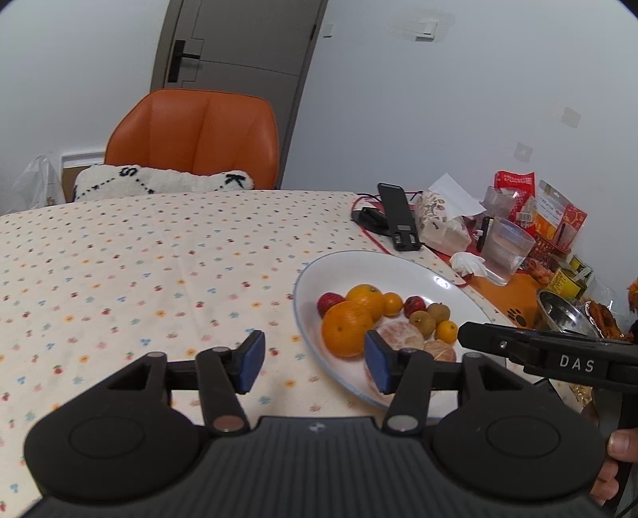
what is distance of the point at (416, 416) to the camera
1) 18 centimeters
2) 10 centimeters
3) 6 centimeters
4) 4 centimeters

3)

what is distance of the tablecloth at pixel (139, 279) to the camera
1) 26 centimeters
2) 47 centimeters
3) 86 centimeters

1)

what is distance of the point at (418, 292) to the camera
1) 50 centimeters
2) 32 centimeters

2)

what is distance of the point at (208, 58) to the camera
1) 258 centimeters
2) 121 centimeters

2)

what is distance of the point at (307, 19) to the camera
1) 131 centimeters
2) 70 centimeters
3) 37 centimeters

1)

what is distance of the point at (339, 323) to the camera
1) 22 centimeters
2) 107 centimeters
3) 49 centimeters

1)

